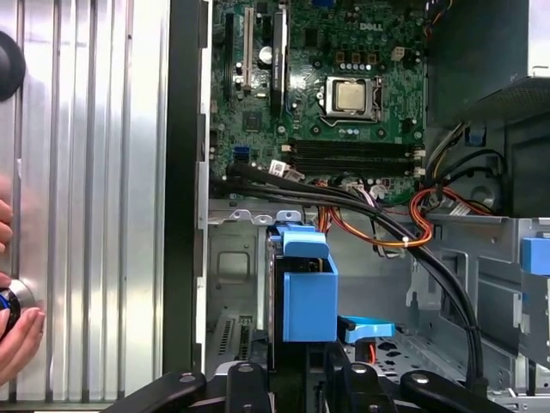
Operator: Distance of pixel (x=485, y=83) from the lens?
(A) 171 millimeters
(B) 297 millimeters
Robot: B
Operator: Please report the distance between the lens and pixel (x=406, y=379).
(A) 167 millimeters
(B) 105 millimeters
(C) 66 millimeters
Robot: B
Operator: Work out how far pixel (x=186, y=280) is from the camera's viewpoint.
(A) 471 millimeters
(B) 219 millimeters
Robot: B
